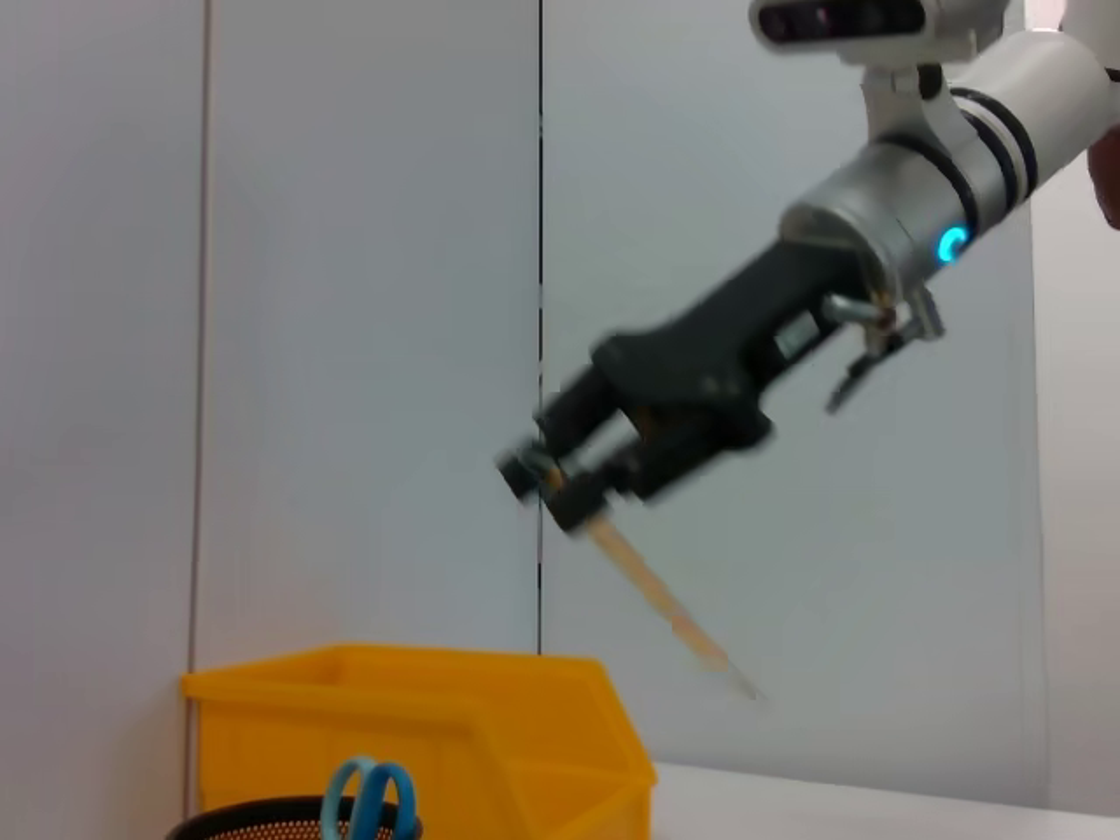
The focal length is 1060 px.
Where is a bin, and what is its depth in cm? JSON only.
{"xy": [496, 770], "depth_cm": 48.3}
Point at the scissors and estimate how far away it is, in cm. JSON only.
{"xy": [375, 777], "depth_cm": 35.5}
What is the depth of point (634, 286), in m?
0.912
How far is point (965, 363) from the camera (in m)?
0.808
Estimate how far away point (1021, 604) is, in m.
0.784
